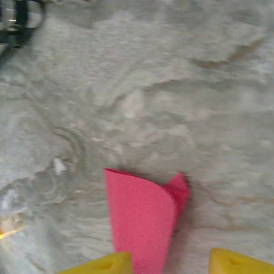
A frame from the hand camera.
Prompt: To grab the plane located at (143, 224), do I steer left or right?
A: left
B: right
Response: A

Prompt: How far ahead along the tool axis is the plane located at (143, 224) from the TCP?
A: 2.1 in
B: 3.4 in
Response: B

